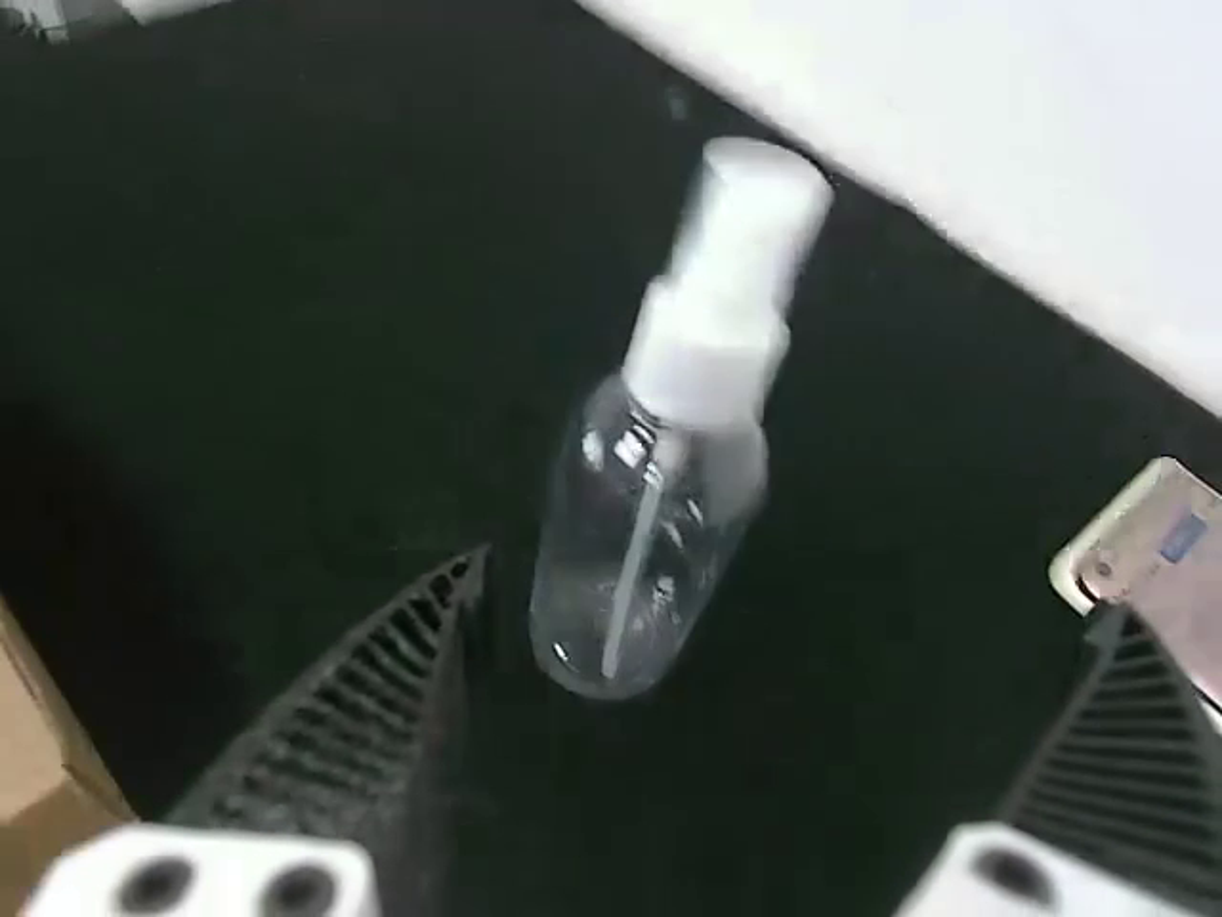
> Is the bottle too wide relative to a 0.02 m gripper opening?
yes
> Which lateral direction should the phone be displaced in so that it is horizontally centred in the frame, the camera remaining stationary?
left
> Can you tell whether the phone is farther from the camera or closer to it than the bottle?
farther
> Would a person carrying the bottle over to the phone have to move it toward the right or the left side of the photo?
right
